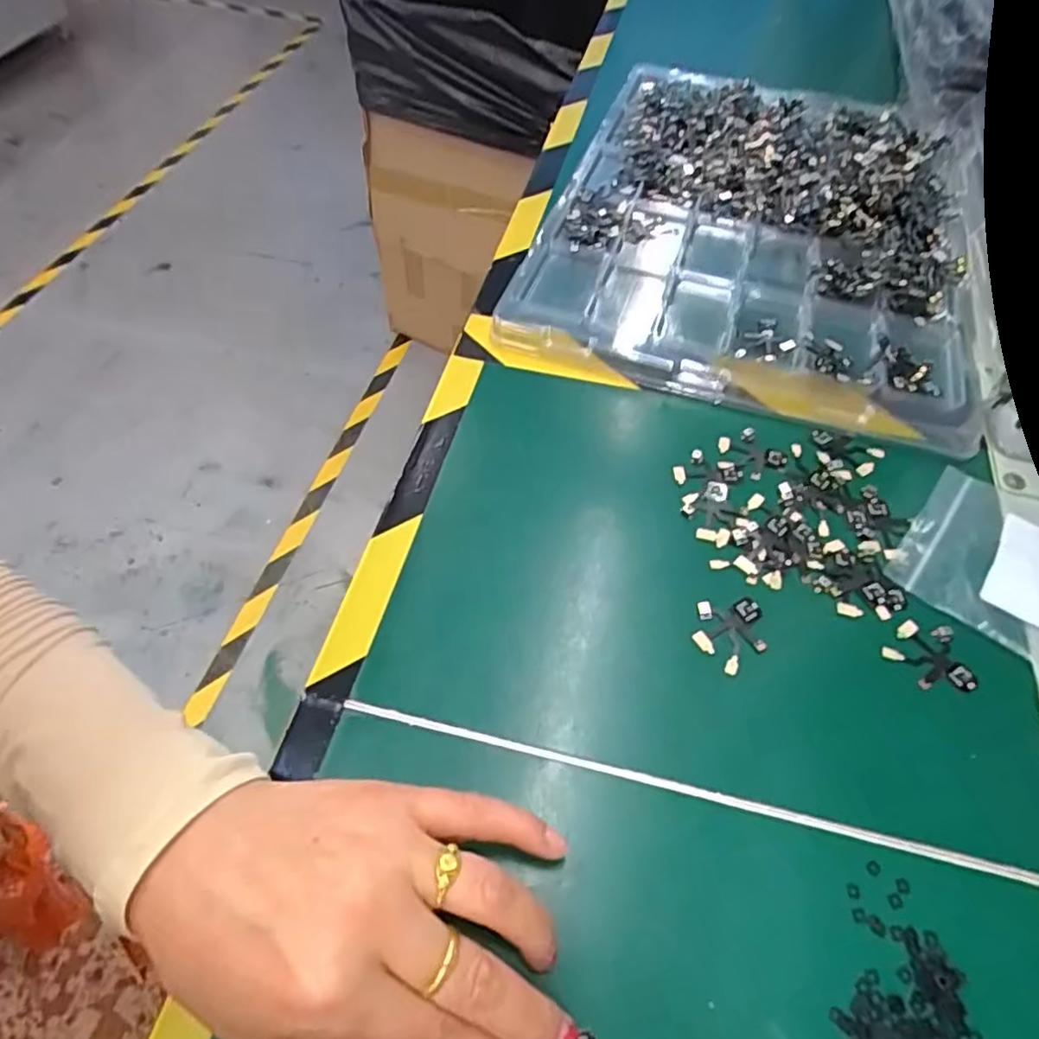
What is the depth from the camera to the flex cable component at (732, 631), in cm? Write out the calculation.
Opposite edges: (736, 601), (736, 676)
Physical size parallel to the image plane ≈ 3.3 cm
Size in the image = 676 − 601 = 75 px
Focal length ≈ 660 px
Depth = focal length × physical size / size in the image = 660 × 3.3 / 75 = 29.0 cm
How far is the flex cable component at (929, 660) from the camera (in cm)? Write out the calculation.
Opposite edges: (897, 626), (976, 689)
Physical size parallel to the image plane ≈ 4.4 cm
Size in the image = √((976 − 897)² + (689 − 626)²) = 101 px
Depth = focal length × physical size / size in the image = 660 × 4.4 / 101 = 28.8 cm
